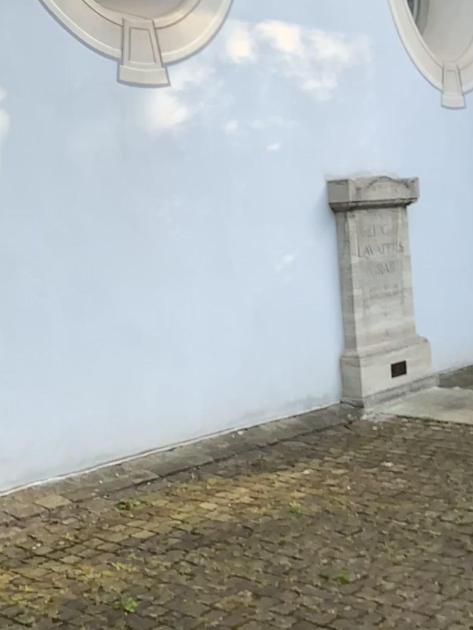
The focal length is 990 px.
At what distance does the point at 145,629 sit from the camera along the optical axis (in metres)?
3.30

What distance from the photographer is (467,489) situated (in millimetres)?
4680

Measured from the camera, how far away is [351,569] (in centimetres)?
375

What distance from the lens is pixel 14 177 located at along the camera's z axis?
4.97m

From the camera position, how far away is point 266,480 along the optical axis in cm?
502

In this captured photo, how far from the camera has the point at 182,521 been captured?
4.39 m
